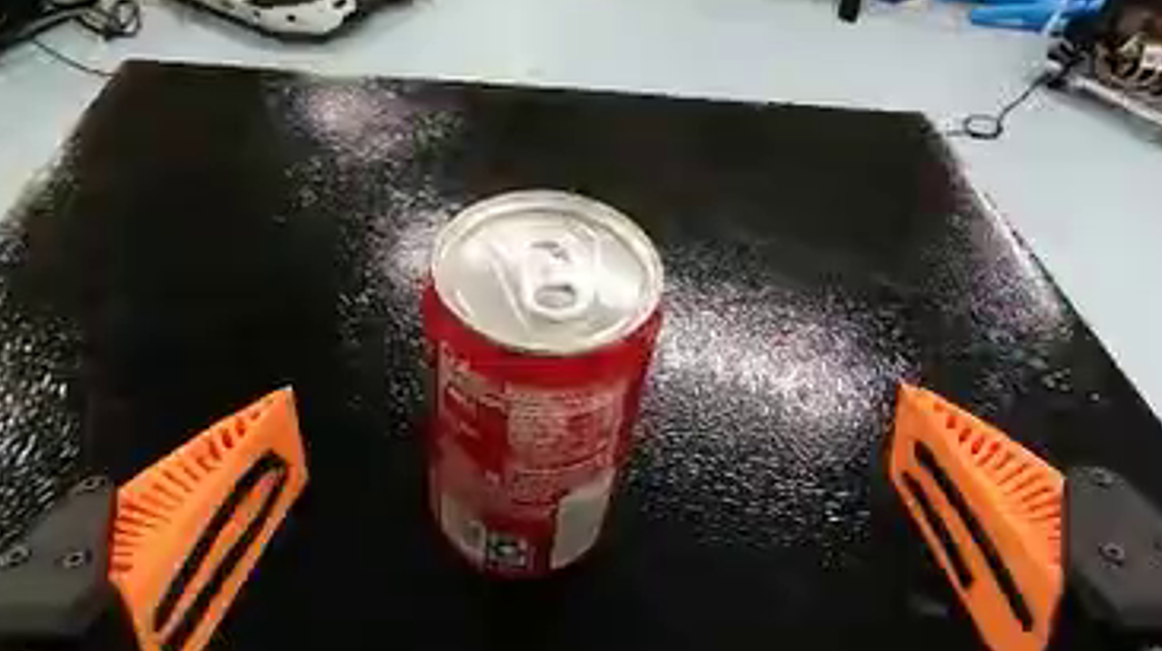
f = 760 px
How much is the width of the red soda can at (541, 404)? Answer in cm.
5.0cm.
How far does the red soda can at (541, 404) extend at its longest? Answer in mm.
109mm.
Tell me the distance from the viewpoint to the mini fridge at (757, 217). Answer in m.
0.370m.
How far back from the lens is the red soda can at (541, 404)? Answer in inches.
6.7in.
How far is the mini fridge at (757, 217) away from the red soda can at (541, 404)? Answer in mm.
227mm.
